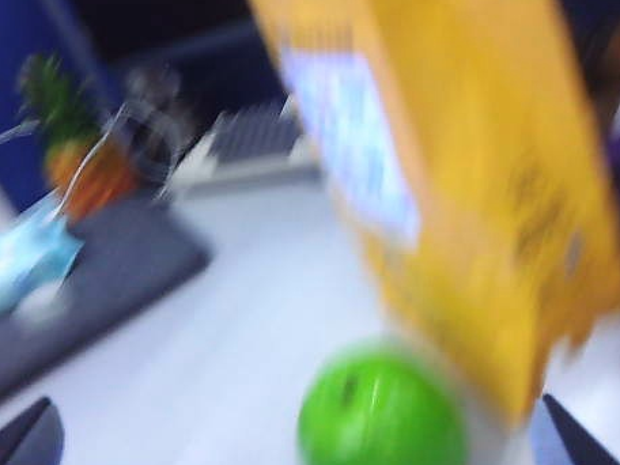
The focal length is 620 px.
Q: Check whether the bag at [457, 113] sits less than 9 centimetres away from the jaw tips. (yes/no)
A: no
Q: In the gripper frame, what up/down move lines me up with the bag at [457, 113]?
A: It's 4.2 centimetres down.
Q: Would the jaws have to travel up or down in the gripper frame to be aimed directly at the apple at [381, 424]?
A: You'd move down.
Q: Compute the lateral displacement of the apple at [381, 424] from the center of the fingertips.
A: It's 1.9 centimetres to the right.
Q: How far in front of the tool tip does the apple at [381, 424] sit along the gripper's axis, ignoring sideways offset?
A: Around 11.4 centimetres to go.
